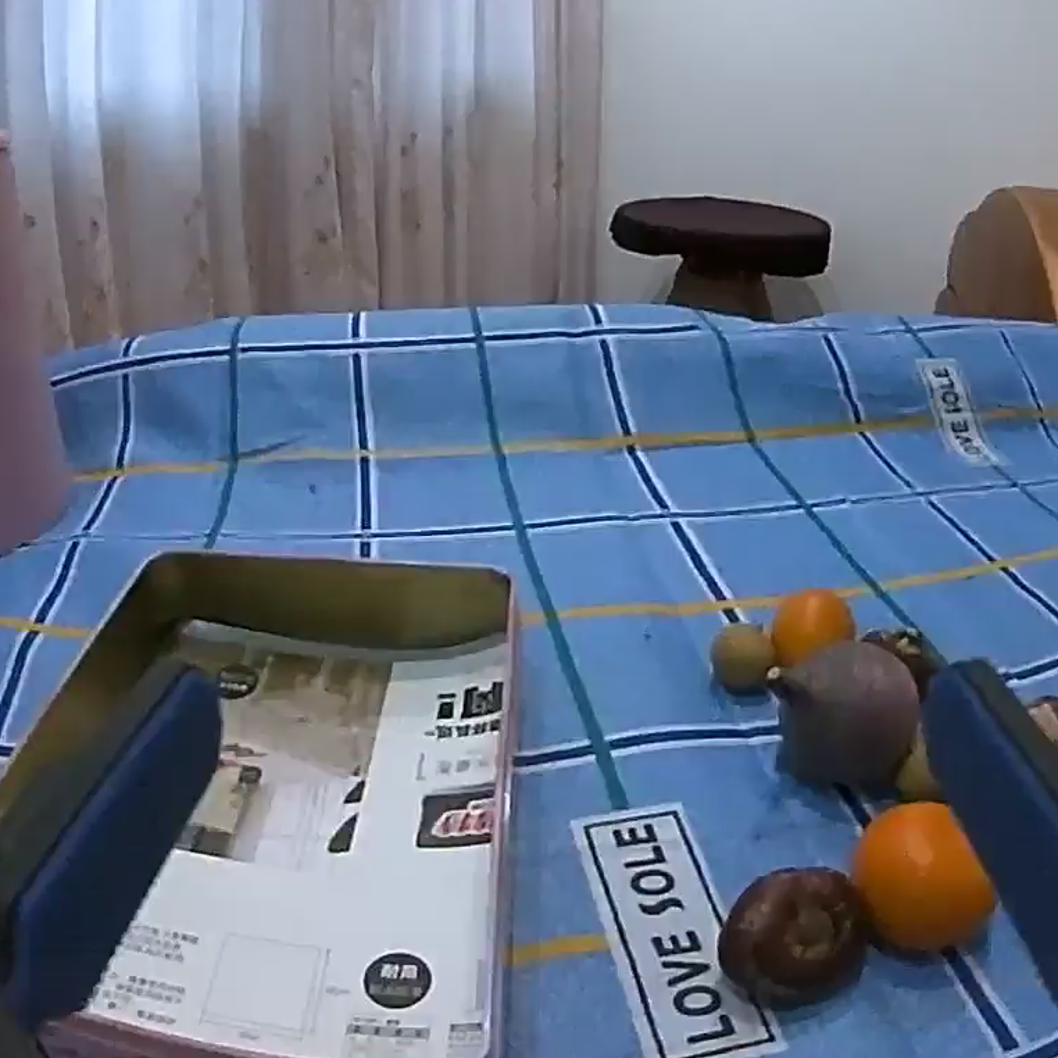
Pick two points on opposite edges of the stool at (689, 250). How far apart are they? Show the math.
Physical size ~ 58.1 cm
Edges: (610, 238), (823, 272)
Size in pixels = sqrt((823 - 610)**2 + (272 - 238)**2) = 216 px
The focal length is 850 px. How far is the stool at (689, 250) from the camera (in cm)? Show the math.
Distance = focal length * physical size / size in pixels = 850 * 58.1 / 216 = 228.6 cm
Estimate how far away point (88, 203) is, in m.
1.05
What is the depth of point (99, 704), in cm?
24.9
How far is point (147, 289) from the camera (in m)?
1.22
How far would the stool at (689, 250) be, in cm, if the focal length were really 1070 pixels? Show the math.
Distance = focal length * physical size / size in pixels = 1070 * 58.1 / 216 = 287.8 cm
